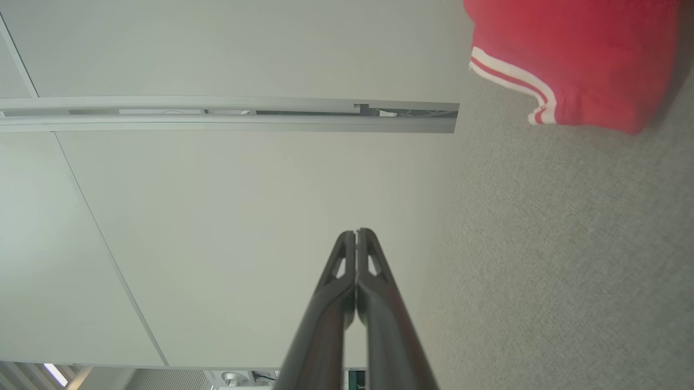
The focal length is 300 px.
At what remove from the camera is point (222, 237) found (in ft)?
2.96

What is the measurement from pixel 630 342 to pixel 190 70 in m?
0.84

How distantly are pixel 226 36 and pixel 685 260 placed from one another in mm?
776

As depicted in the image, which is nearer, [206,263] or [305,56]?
[305,56]

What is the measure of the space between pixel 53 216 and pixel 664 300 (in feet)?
4.16

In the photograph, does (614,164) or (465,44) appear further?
(465,44)

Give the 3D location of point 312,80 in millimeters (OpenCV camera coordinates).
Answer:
(-79, -263, 700)

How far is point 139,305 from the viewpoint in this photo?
3.447 ft

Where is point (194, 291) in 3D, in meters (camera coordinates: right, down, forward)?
(-0.521, 0.331, 1.002)

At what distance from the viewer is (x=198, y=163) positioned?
0.80 metres

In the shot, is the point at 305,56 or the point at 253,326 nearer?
the point at 305,56

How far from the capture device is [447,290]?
39.2 centimetres

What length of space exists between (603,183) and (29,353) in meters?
1.97

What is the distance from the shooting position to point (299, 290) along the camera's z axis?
0.99 metres

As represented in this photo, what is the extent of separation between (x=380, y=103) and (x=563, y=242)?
0.59m

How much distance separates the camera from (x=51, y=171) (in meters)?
0.81

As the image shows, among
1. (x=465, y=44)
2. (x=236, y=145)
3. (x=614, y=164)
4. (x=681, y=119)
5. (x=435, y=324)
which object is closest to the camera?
(x=681, y=119)

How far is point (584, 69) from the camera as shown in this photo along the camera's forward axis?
13.9 cm

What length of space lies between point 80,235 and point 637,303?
4.050 ft

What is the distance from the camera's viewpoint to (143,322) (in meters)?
1.07

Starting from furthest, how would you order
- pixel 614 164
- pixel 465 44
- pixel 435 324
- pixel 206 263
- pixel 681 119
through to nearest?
pixel 206 263 → pixel 465 44 → pixel 435 324 → pixel 614 164 → pixel 681 119

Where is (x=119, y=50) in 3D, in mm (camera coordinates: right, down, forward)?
(-512, -327, 681)

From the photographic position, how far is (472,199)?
0.33 m
